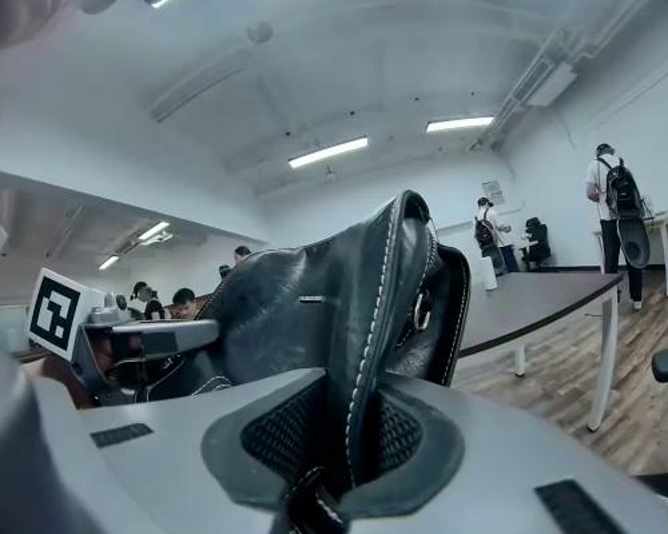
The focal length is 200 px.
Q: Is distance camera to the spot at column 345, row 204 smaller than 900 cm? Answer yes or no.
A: yes
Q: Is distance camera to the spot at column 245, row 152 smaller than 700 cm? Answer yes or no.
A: yes
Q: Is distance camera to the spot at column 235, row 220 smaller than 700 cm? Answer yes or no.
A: yes
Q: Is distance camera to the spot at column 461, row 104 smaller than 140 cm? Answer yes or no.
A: no
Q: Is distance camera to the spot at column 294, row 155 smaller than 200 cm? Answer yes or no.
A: no
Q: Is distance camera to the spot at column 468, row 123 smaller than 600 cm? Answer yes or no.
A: yes
